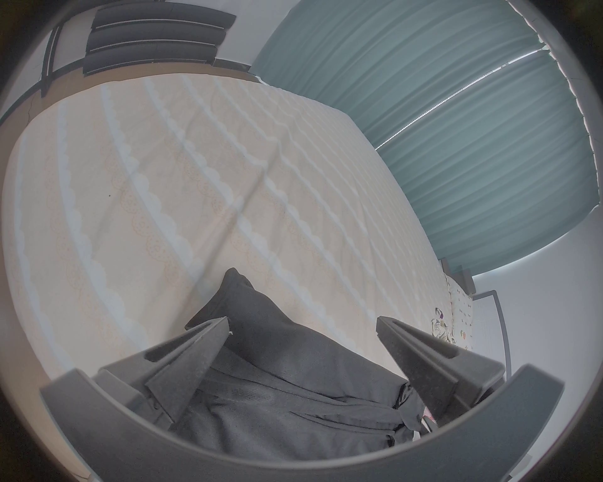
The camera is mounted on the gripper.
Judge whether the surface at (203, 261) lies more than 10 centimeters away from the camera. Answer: Yes.
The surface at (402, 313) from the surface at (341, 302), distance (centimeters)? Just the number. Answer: 25.1
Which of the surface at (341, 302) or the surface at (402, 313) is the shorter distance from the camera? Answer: surface at (341, 302)
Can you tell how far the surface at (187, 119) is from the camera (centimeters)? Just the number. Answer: 17.3
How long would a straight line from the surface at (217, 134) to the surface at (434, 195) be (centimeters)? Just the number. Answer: 165.1
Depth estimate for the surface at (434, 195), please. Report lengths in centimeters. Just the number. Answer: 117.3
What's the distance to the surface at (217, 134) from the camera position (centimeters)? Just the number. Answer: 20.0
